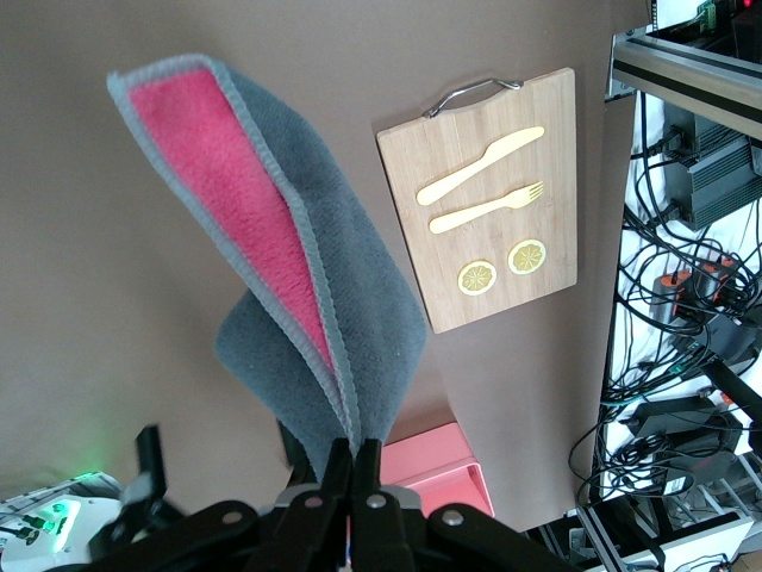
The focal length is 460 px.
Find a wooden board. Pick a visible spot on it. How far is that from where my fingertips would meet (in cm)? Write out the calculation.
Where the fingertips would meet: at (355, 465), depth ≈ 16.4 cm
Wooden board: at (422, 149), depth ≈ 55.8 cm
Forward = object depth − fingertip depth = 55.8 − 16.4 = 39.4 cm
Right of the fingertips ≈ 5.6 cm
Down from the fingertips ≈ -23.4 cm
Straight-line distance = √(forward² + right² + down²) = √(39.4² + 5.6² + (-23.4)²) = 46.2 cm
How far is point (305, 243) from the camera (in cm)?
16.8
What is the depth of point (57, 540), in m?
0.776
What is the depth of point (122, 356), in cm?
65.5
